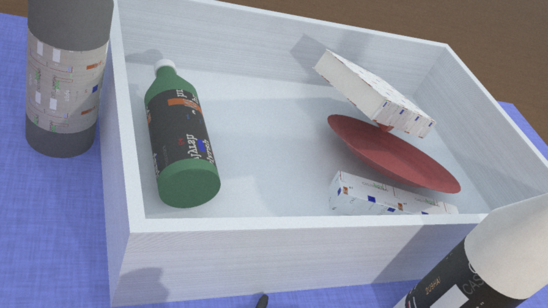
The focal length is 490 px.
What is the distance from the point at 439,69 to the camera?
35.15 inches

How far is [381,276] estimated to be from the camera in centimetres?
58.2

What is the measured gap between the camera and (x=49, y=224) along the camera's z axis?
0.497 metres

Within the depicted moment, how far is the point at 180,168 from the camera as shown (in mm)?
521

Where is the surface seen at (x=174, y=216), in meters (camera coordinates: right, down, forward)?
(-0.113, 0.071, 0.555)

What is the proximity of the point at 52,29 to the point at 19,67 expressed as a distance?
0.233 meters

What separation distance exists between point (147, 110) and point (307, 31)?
0.302 m

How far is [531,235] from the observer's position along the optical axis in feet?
1.339

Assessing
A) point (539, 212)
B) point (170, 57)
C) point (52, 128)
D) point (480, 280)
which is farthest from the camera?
point (170, 57)

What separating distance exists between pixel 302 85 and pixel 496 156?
0.336 m

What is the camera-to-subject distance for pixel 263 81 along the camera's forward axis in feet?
2.663

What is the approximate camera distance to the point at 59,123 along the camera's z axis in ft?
1.719

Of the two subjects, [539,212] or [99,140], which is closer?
[539,212]

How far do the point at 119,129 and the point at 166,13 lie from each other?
0.931 ft

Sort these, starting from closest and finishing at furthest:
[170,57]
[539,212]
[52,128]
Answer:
[539,212] → [52,128] → [170,57]

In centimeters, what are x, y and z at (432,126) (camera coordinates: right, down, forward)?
(25.2, -4.4, 77.8)

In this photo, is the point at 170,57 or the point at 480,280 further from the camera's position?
the point at 170,57

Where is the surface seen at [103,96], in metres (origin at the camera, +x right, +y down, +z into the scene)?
(-0.207, -0.070, 0.591)

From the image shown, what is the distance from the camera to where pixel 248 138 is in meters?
0.696

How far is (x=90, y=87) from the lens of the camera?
509mm

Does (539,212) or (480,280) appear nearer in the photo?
(539,212)

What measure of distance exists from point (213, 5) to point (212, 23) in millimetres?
30

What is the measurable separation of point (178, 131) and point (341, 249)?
0.736 feet
